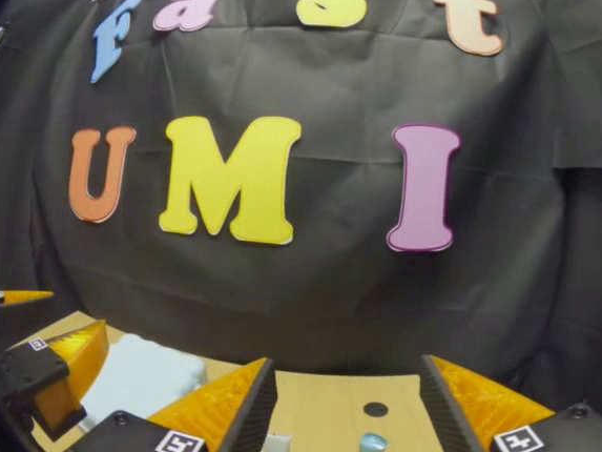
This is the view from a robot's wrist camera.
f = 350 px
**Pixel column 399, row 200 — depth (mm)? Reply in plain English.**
Along the camera's viewing axis, pixel column 399, row 200 is 726 millimetres out.

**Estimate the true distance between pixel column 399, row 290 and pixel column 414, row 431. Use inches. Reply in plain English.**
Pixel column 399, row 290 and pixel column 414, row 431 sit about 14.7 inches from each other.

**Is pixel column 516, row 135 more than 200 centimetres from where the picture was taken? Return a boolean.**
false

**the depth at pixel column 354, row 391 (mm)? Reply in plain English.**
Pixel column 354, row 391 has a depth from the camera of 737 millimetres.

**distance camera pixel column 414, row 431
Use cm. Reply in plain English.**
Looking through the camera, pixel column 414, row 431 is about 57.2 centimetres away.

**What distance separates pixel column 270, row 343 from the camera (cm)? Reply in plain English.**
Pixel column 270, row 343 lies at roughly 81.0 centimetres from the camera.

